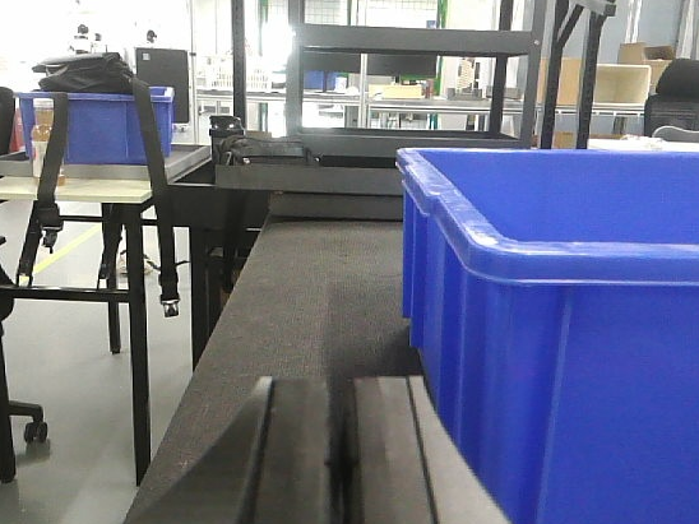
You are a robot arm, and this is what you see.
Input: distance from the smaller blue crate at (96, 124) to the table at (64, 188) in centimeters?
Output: The segment joining the smaller blue crate at (96, 124) and the table at (64, 188) has a length of 17 cm.
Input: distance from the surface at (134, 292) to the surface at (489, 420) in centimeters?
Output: The segment joining the surface at (134, 292) and the surface at (489, 420) has a length of 130 cm.
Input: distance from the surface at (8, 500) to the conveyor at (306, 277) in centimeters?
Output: The segment joining the surface at (8, 500) and the conveyor at (306, 277) has a length of 127 cm.
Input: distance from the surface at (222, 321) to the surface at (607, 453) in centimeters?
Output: The segment joining the surface at (222, 321) and the surface at (607, 453) has a length of 42 cm.
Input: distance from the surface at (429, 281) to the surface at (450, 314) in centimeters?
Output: The segment joining the surface at (429, 281) and the surface at (450, 314) has a length of 10 cm.
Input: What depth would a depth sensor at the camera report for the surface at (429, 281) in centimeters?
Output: Looking through the camera, the surface at (429, 281) is about 49 cm away.
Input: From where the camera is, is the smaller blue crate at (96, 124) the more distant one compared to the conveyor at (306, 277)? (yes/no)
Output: yes
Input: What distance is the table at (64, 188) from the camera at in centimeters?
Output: Along the camera's viewing axis, the table at (64, 188) is 141 cm out.
